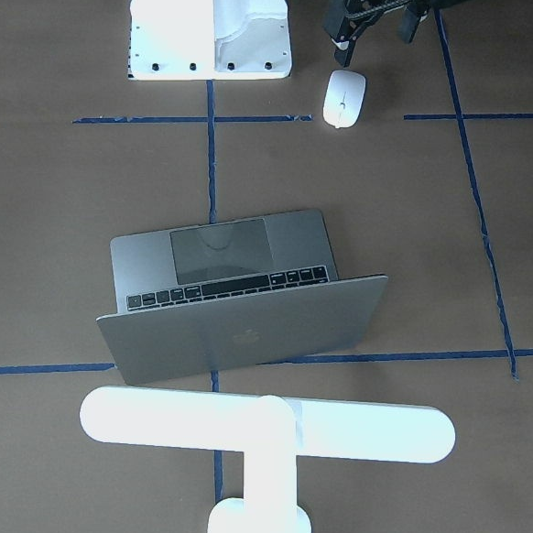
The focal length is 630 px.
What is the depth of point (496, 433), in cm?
81.5
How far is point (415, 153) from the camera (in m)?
0.990
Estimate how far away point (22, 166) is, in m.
0.950
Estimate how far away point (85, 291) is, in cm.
87.3
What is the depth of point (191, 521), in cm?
75.5
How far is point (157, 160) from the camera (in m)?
0.963
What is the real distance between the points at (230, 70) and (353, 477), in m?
0.654
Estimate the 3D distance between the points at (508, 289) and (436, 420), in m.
0.492
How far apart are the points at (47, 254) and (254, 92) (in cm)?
41.6
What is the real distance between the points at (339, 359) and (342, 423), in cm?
38.4
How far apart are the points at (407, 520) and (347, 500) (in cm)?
7.4
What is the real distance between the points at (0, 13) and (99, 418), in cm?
88.4
